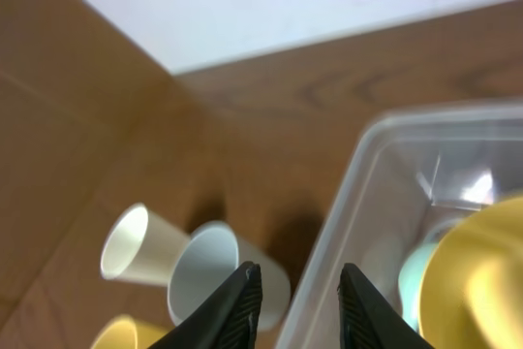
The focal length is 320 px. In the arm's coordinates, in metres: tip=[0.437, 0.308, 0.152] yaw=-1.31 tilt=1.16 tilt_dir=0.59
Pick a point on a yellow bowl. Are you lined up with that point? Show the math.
Yellow bowl: at (515, 290)
Going straight down, the gripper lands at: (443, 346)
Error right in the picture ≈ 0.051 m
Error up in the picture ≈ 0.018 m
Picture right, in the arm's axes = (cos(yaw), sin(yaw)) = (cos(-1.31), sin(-1.31)) = (0.258, -0.966)
Picture up, in the arm's axes = (-sin(yaw), cos(yaw)) = (0.966, 0.258)
Move = error right × picture right + error up × picture up = 0.051 × (0.258, -0.966) + 0.018 × (0.966, 0.258) = (0.031, -0.045) m
Goal = tip + move = (0.437, 0.308) + (0.031, -0.045) = (0.468, 0.263) m
Distance to move = √(0.031² + (-0.045)²) = 0.055 m
Lined up (within 0.02 m)? 0.055 ≥ 0.02, so no
